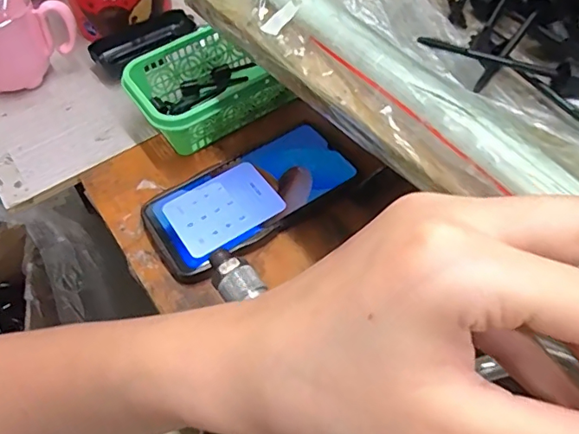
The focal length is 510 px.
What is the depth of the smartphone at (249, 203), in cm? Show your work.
Edge pixels: (156, 250), (328, 142)
Physical span parallel to the image plane ≈ 15.8 cm
Apparent span = √((328 - 156)² + (250 - 142)²) = 203 px
Depth = focal length · physical span / apparent span = 510 · 15.8 / 203 = 39.7 cm
